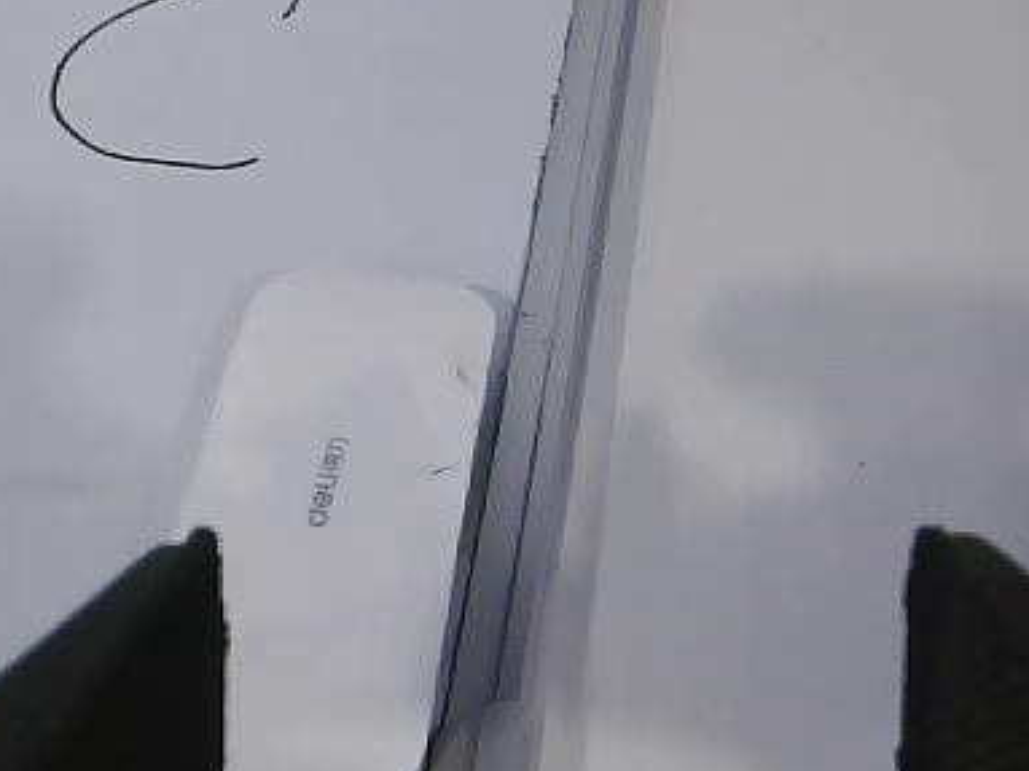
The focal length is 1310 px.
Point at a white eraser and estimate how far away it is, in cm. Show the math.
Location: (331, 484)
Endpoints: (180, 523), (459, 563)
Apparent span = √((459 − 180)² + (563 − 523)²) = 282 px
Physical span ≈ 6.2 cm
Depth = focal length × physical span ÷ apparent span = 1310 × 6.2 ÷ 282 = 28.8 cm
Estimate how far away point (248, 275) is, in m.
0.37
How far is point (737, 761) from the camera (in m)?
0.31
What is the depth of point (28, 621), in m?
0.31
